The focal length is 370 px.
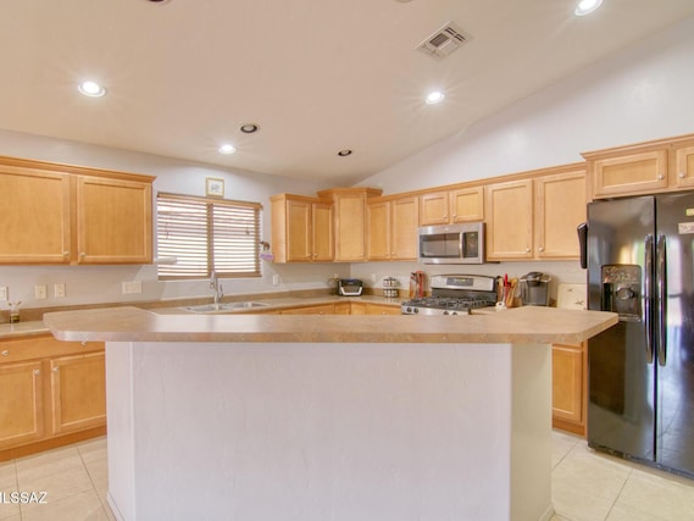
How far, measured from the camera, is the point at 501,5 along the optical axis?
7.76 feet

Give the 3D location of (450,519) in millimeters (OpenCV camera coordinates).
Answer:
(431, 1082, 1558)

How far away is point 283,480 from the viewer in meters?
1.55

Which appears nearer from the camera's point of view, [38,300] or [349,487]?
[349,487]

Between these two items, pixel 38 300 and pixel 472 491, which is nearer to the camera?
pixel 472 491

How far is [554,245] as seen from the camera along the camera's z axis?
3.30 metres

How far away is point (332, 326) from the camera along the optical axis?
1.44 metres

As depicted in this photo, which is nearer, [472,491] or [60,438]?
[472,491]

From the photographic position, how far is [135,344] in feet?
5.03

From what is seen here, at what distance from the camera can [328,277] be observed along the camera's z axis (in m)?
5.14

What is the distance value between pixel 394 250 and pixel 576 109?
222 centimetres

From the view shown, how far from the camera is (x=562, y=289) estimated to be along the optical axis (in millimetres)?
3415

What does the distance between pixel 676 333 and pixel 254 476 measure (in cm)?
267

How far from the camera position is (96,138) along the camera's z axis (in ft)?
10.3

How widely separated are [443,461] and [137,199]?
3134mm

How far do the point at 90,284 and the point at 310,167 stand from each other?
2640 millimetres

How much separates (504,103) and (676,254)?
206 centimetres

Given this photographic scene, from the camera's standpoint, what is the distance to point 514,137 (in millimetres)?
3759

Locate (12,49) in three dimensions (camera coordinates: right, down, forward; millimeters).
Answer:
(-1952, -1231, 2063)

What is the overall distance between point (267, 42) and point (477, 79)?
1832 millimetres

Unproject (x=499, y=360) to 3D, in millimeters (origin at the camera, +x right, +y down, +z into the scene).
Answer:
(610, 402, 1503)

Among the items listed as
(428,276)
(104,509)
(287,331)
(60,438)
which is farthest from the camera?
(428,276)

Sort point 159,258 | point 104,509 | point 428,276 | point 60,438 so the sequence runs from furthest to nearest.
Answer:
1. point 428,276
2. point 159,258
3. point 60,438
4. point 104,509
